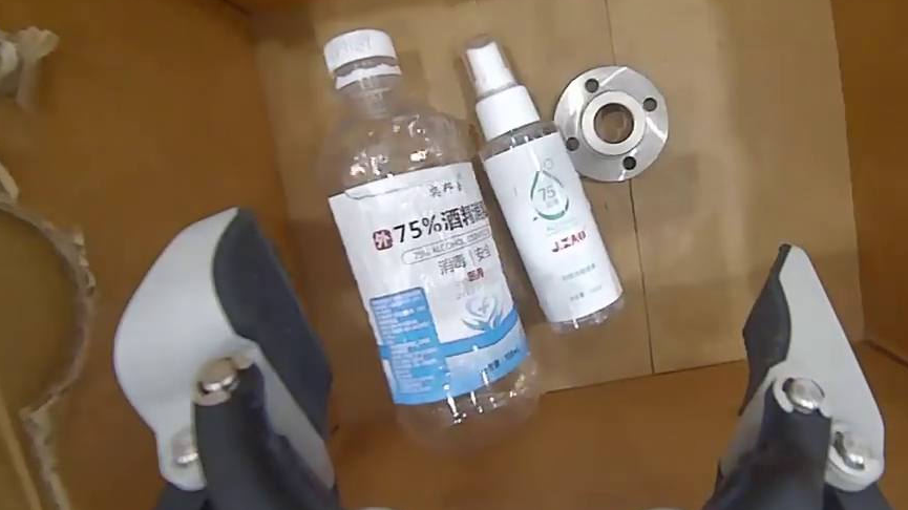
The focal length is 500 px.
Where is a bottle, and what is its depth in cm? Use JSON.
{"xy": [530, 173], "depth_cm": 21.8}
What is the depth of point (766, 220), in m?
0.252
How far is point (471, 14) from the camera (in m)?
0.246
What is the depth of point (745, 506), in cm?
6.7
